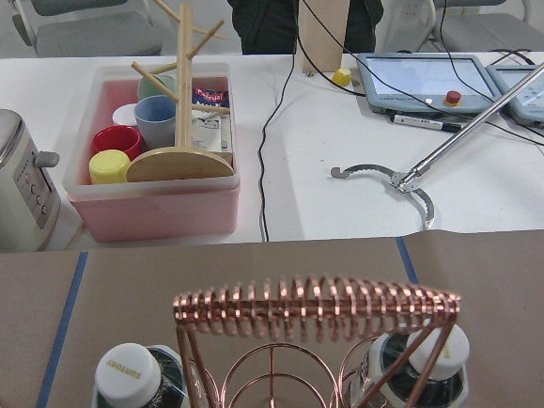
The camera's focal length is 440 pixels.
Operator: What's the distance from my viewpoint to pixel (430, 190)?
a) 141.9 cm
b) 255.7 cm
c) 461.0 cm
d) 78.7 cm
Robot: d
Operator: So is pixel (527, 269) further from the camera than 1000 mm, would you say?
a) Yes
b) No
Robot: b
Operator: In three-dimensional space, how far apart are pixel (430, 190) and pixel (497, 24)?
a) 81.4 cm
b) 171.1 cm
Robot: b
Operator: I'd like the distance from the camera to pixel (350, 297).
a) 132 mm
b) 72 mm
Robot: a
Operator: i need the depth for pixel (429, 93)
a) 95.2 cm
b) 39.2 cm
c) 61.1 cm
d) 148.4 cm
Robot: a
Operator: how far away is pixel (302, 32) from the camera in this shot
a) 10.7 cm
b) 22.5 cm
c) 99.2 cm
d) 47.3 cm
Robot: c
